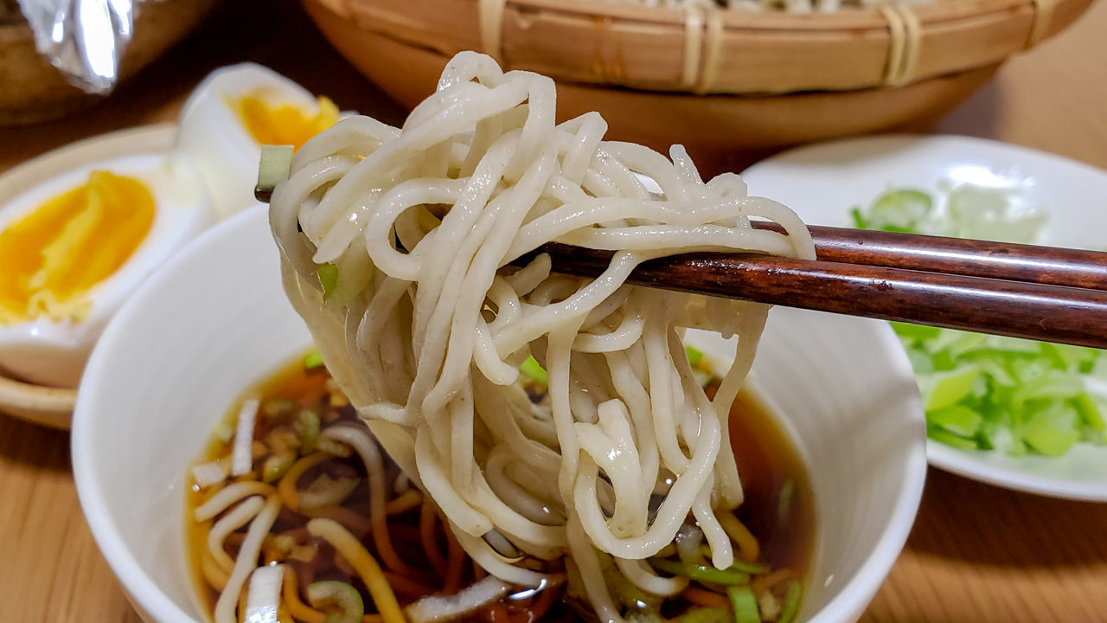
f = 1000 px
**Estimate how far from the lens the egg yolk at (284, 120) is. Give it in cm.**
26 centimetres

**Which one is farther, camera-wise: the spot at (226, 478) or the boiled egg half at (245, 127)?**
the boiled egg half at (245, 127)

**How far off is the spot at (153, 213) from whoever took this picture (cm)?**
23 centimetres

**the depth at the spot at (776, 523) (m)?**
0.18 metres

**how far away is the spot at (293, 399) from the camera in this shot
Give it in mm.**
197 millimetres

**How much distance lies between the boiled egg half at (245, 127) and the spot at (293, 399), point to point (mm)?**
85 millimetres

